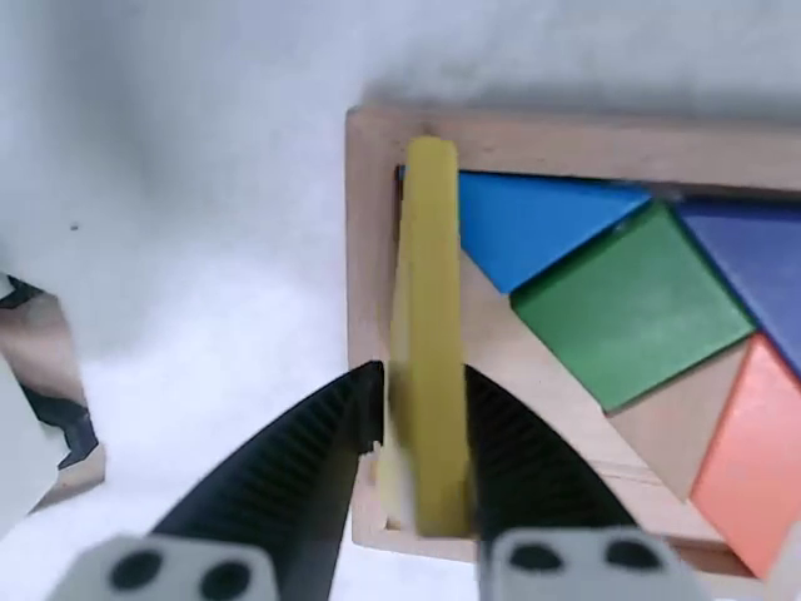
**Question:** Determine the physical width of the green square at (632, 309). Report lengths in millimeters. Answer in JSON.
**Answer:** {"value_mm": 36}

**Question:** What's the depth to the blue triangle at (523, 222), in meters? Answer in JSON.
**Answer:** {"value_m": 0.117}

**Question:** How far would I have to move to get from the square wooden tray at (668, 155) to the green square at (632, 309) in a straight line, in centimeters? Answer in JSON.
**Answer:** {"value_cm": 3.2}

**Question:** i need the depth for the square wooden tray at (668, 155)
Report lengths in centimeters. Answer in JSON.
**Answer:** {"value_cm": 10.8}

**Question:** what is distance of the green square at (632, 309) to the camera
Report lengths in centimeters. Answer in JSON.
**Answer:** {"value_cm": 12.1}

